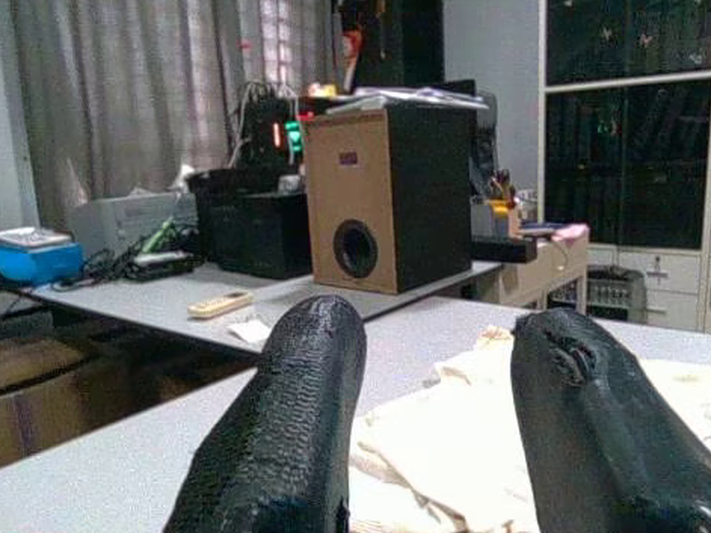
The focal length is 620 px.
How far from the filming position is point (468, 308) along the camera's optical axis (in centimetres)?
105.2

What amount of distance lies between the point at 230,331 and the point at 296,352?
935mm

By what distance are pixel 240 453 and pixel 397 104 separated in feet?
3.594

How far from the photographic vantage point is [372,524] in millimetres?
439

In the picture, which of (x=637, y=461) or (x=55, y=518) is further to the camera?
(x=55, y=518)

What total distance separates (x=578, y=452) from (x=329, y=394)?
1.14 inches

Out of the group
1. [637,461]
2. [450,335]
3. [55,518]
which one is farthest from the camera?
[450,335]

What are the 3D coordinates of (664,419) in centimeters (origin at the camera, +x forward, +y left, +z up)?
(6.6, -3.4, -1.7)

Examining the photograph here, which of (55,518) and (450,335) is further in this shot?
(450,335)

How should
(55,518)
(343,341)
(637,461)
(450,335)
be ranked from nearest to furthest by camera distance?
(637,461) → (343,341) → (55,518) → (450,335)

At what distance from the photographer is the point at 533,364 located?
86mm

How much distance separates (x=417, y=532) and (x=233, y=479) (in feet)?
1.347

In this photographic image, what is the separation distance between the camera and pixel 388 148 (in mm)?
1110

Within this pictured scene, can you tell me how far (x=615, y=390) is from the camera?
69 millimetres

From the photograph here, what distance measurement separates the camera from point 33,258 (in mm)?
1415

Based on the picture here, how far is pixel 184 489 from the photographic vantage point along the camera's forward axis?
64 millimetres

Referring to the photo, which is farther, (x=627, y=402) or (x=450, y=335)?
(x=450, y=335)

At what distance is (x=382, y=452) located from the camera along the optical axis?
509 millimetres

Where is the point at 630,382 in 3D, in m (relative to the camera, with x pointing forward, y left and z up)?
(0.071, -0.032, -0.014)

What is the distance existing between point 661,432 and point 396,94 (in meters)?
1.126

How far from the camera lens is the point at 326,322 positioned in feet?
0.293

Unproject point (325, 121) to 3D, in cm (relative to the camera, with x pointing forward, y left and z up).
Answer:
(120.6, 5.6, 27.8)

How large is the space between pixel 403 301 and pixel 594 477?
105.3 cm
